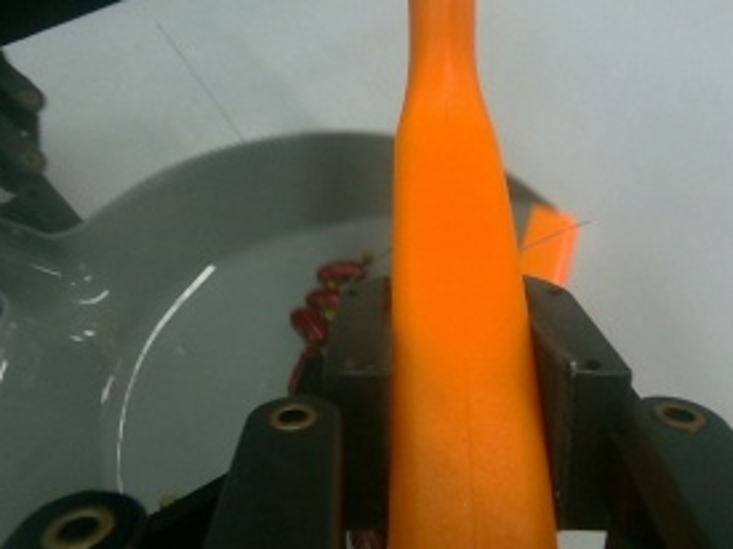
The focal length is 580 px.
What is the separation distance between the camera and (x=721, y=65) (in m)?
0.242

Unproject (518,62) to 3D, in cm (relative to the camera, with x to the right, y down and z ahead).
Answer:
(7.0, -9.8, 26.6)

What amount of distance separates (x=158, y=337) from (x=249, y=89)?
0.471ft

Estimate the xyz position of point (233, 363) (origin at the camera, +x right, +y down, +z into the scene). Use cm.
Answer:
(-4.3, 2.9, 19.2)

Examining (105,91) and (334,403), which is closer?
(334,403)

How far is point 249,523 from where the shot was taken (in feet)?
0.175

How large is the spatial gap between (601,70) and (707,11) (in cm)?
6.8

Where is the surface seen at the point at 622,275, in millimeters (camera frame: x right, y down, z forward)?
(84, 0, 186)

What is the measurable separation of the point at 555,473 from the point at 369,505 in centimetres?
2.6

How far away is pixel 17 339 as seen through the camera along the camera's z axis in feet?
0.569

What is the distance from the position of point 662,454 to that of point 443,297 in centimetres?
4.0

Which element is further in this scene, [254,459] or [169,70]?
[169,70]

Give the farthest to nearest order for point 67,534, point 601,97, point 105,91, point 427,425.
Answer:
point 105,91, point 601,97, point 427,425, point 67,534

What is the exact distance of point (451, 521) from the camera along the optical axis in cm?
7.1

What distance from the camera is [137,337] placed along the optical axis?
0.206m

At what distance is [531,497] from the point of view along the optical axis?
0.072 meters

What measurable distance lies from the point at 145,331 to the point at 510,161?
0.494ft

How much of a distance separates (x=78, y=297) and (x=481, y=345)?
0.158 metres

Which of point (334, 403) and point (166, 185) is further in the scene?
point (166, 185)

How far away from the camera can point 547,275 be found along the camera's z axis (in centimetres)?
18.7

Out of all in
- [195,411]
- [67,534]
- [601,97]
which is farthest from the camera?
[601,97]

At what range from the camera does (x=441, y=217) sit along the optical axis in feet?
0.337

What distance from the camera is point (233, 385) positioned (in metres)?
0.187
